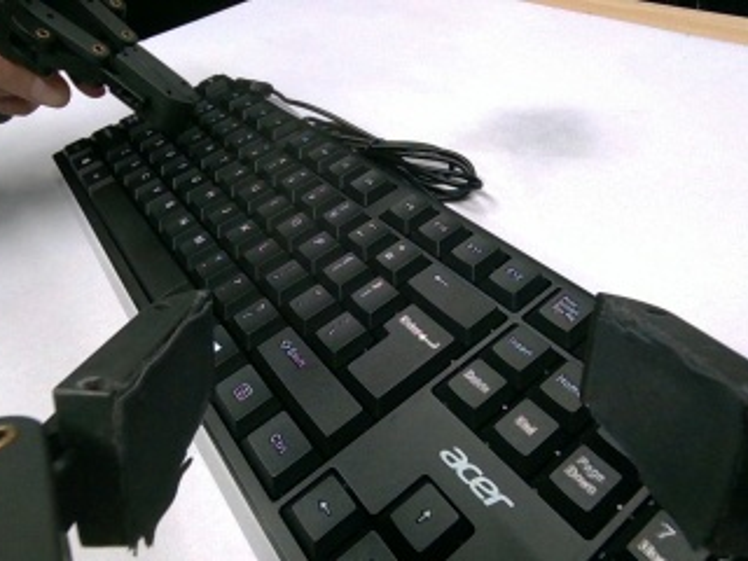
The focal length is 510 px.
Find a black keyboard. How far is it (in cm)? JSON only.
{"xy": [412, 445], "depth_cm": 14.8}
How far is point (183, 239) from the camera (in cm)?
23.2
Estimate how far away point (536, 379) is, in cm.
15.5
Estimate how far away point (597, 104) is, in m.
0.29
